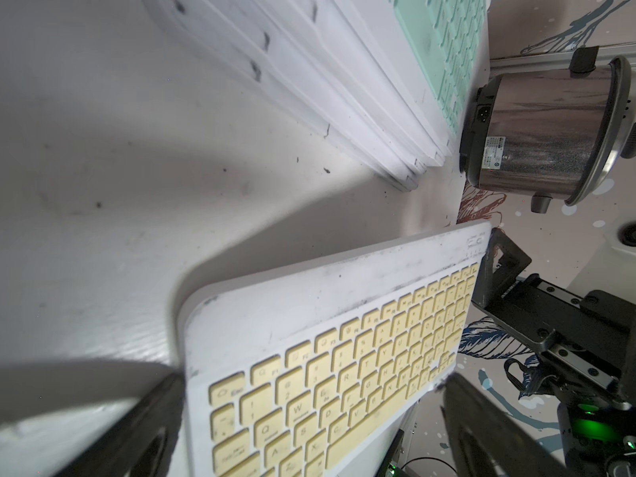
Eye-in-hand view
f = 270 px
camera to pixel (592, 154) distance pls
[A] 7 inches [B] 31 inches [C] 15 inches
[C]
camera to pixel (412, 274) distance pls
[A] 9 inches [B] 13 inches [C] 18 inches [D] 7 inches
[D]
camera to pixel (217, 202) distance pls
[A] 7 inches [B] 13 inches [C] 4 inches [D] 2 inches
[C]
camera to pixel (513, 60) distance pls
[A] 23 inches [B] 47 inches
[A]
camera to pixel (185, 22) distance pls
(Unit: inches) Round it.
3 inches
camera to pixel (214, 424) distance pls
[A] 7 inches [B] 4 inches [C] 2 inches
[B]
